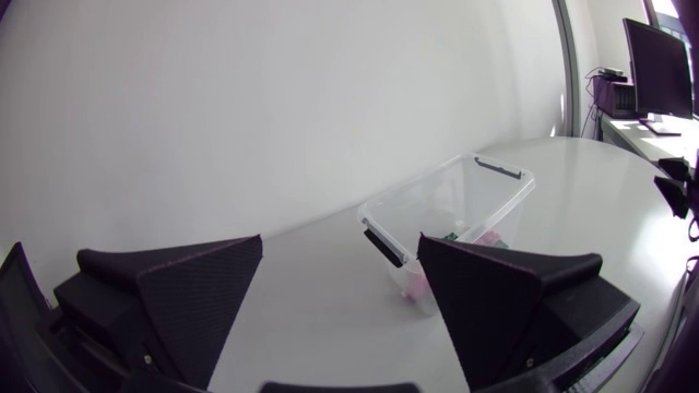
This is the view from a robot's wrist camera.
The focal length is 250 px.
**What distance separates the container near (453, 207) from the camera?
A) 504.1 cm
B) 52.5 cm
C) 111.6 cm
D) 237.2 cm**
B) 52.5 cm

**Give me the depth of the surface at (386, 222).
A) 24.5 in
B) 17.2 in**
B) 17.2 in

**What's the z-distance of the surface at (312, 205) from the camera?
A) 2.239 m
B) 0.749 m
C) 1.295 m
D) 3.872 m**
B) 0.749 m

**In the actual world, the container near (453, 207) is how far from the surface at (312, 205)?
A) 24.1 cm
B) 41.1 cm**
B) 41.1 cm

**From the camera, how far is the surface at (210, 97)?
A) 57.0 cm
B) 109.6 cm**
A) 57.0 cm

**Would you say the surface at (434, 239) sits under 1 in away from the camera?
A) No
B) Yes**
A) No

